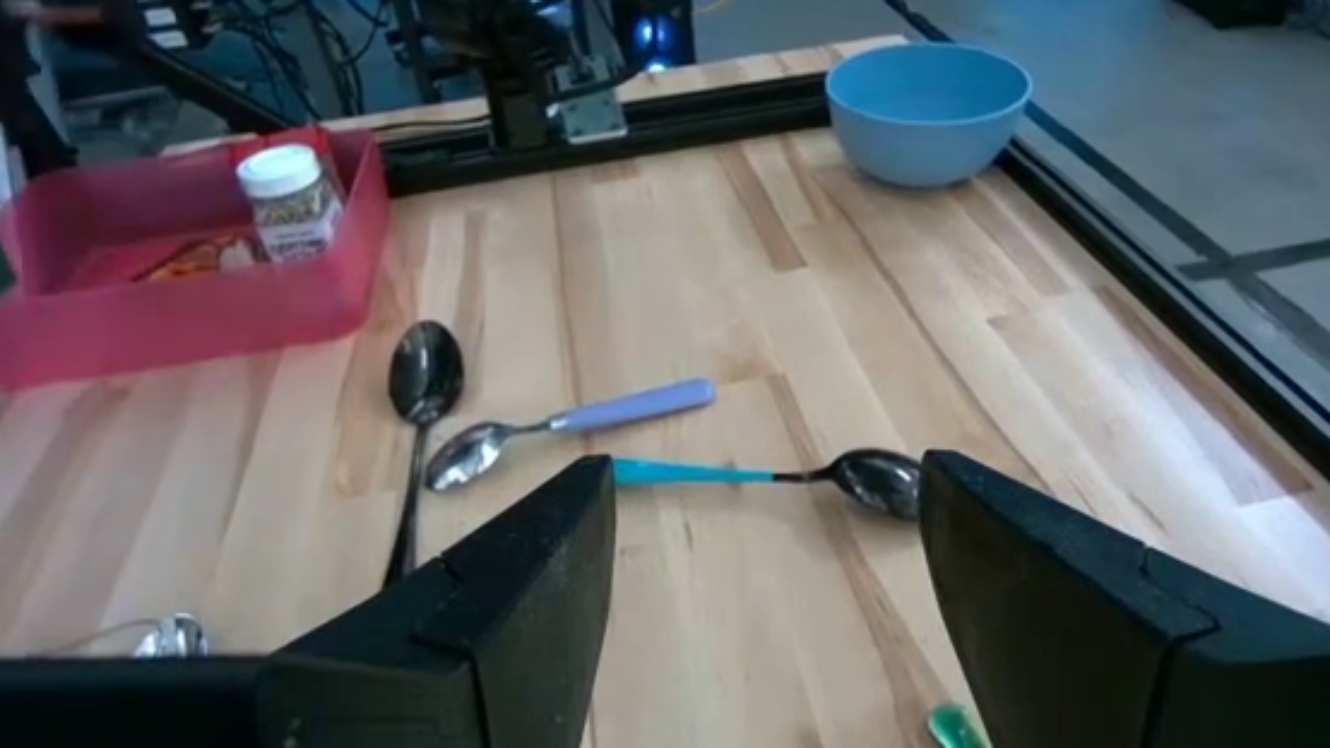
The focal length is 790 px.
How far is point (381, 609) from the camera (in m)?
0.065
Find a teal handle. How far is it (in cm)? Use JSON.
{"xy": [636, 472], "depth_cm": 39.6}
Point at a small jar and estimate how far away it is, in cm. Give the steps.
Position in the image: (289, 186)
Opposite edges: (275, 148), (314, 254)
Apparent size = sqrt((314 - 275)^2 + (254 - 148)^2) = 113 px
True size ≈ 6.6 cm
Distance from the camera = focal length * true size / apparent size = 790 * 6.6 / 113 = 46.1 cm
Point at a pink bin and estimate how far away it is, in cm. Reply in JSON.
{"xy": [85, 323], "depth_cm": 46.9}
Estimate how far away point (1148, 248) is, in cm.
49.5
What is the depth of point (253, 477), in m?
0.425
